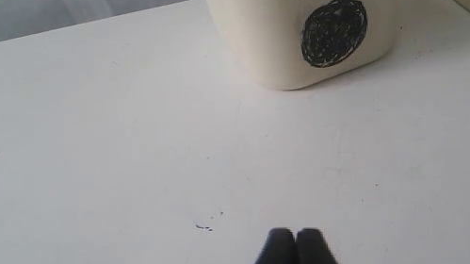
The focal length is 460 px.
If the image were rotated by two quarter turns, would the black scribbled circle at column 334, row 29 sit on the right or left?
Left.
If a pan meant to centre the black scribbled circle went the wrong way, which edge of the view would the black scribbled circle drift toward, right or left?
Right.
